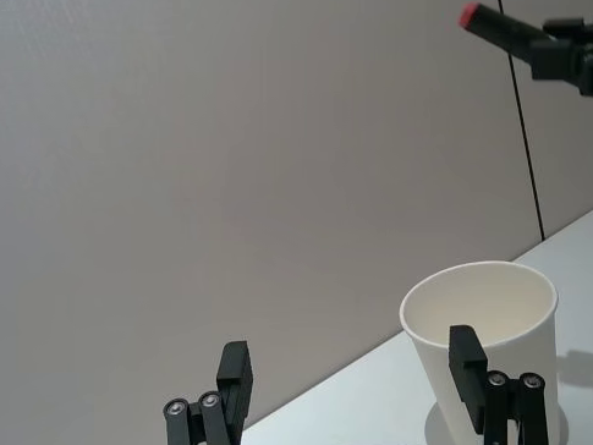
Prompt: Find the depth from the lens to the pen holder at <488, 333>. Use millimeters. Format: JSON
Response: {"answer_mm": 316}

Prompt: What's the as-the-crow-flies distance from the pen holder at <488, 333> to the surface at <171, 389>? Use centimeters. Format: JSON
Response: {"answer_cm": 23.6}

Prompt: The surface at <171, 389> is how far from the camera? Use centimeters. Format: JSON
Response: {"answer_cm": 37.9}

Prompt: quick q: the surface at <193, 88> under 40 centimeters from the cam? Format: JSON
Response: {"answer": true}

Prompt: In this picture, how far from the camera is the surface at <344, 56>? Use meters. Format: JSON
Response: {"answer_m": 0.384}

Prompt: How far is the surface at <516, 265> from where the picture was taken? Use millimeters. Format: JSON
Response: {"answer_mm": 288}

